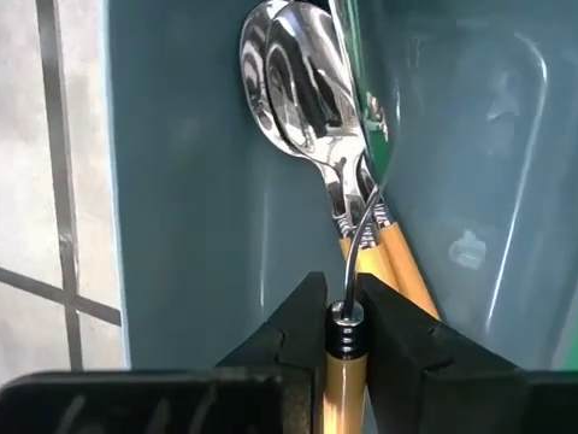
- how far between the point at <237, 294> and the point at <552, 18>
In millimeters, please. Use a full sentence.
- Between the point at <237, 294> and the point at <552, 18>, the distance is 165mm.
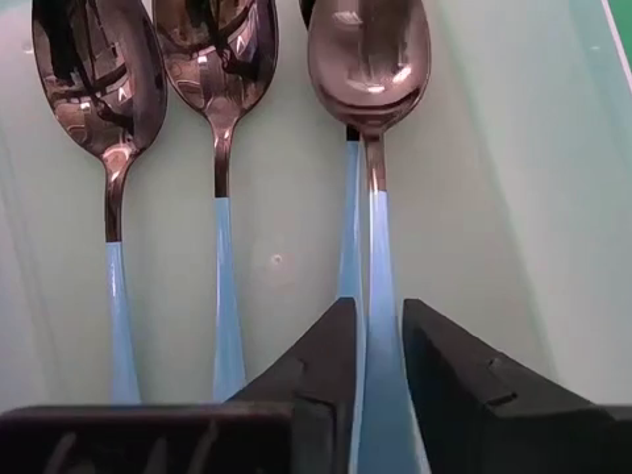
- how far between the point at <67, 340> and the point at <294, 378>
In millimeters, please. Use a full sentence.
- Between the point at <67, 340> and the point at <294, 378>, the distance is 118mm.
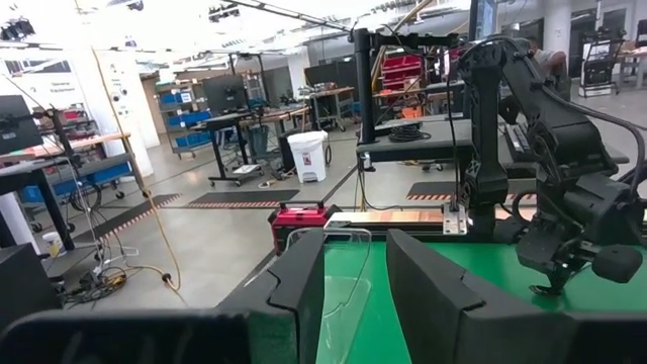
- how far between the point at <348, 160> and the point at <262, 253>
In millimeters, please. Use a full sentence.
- Between the point at <348, 160> and the point at <262, 253>, the distance is 2488mm.
